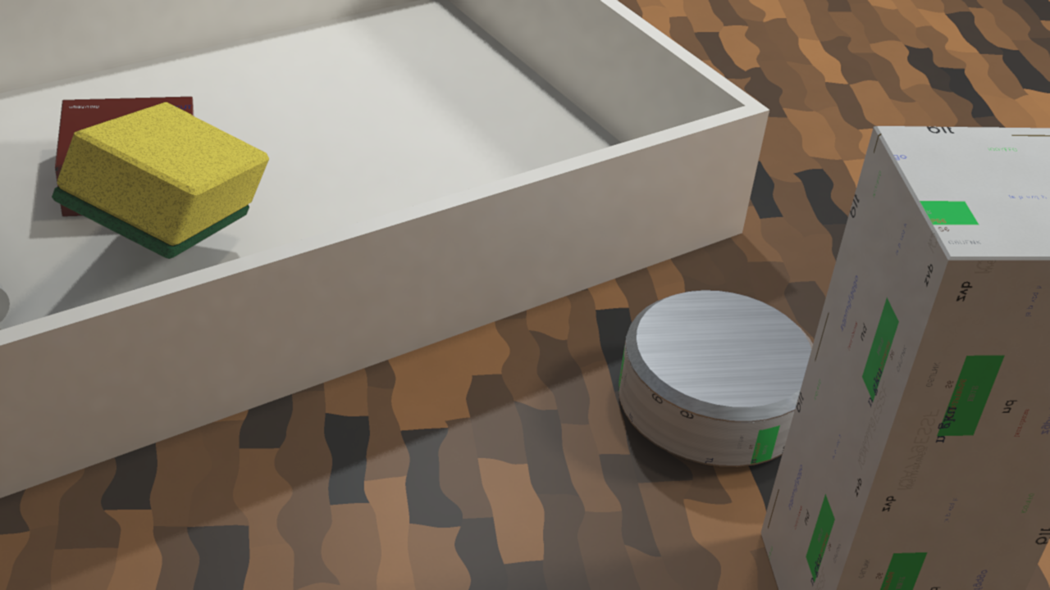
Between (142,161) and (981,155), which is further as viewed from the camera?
(142,161)

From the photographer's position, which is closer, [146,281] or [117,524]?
[117,524]

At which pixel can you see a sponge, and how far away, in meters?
(160,178), 0.588 meters

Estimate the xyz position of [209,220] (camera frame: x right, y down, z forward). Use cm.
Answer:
(-14.0, -3.3, 62.4)

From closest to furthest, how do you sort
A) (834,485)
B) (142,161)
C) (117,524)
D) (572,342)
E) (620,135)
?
(834,485) < (117,524) < (142,161) < (572,342) < (620,135)

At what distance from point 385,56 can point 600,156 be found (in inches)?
9.67

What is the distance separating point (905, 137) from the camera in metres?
0.448

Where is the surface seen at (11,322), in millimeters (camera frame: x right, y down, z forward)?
(-230, 12, 632)

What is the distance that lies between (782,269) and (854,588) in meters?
0.256

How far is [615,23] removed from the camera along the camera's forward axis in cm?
76.3

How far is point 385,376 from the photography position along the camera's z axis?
0.629 meters

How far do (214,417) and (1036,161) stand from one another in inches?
13.51

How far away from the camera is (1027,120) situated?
0.856m

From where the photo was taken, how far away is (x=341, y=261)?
1.924 ft

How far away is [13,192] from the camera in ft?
2.321

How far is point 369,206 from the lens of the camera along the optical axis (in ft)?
2.374

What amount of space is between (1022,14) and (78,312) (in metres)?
0.703

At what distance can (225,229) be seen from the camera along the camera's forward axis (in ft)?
2.291
